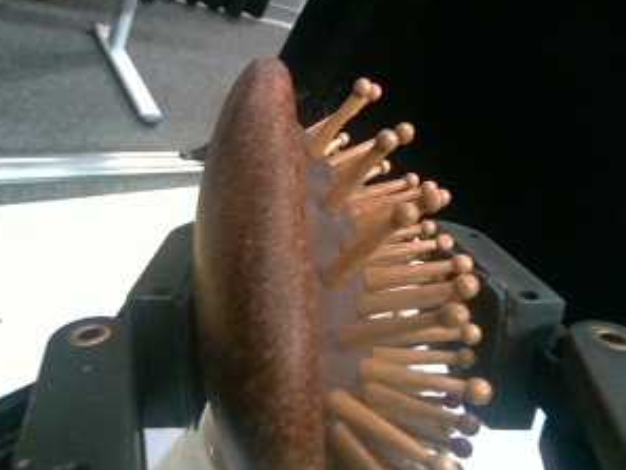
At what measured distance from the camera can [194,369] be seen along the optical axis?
80 millimetres

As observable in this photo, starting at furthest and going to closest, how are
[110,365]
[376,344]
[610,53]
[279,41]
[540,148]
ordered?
[279,41]
[540,148]
[610,53]
[376,344]
[110,365]

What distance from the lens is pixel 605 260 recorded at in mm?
985

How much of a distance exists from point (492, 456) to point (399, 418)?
0.33 m

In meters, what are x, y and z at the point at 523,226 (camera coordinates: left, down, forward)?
(-0.481, -0.019, 1.084)

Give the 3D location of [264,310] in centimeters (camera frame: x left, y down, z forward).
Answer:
(0.7, 1.1, 6.3)

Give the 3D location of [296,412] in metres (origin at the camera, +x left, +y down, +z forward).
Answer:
(0.002, 0.023, 0.060)

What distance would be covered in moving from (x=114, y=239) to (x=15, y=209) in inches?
2.69

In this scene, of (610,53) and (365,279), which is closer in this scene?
(365,279)

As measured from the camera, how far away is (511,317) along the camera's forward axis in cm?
8.2

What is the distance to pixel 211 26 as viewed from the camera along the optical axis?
2.09 metres

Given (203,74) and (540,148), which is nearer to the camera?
(540,148)

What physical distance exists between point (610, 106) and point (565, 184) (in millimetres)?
170

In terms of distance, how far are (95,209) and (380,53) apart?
3.832 feet

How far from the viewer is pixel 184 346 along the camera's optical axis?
7.7 cm

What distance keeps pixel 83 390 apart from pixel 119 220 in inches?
12.13

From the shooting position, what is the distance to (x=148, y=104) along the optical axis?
1.40 m

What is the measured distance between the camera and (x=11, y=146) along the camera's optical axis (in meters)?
1.09

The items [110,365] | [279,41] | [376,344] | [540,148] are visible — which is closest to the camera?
[110,365]

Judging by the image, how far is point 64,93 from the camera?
1.30 m

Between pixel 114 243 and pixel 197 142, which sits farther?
pixel 197 142

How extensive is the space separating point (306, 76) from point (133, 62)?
66.8cm

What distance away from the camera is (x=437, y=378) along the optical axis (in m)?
0.08
